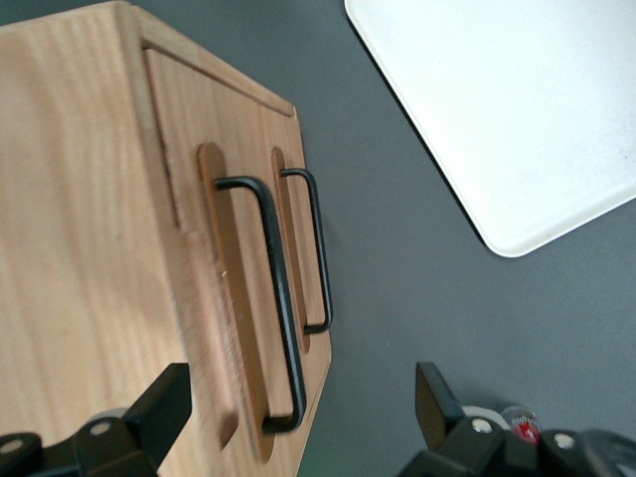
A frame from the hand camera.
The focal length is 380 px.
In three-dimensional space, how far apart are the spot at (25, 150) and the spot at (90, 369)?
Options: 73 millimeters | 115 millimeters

115 millimeters

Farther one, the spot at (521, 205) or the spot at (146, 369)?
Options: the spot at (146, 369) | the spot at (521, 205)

the spot at (521, 205)

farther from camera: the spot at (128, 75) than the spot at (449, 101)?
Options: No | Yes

No

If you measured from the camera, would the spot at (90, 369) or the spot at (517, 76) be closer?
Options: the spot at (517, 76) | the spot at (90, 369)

the spot at (90, 369)

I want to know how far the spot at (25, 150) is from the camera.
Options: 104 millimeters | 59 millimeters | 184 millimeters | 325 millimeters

184 millimeters

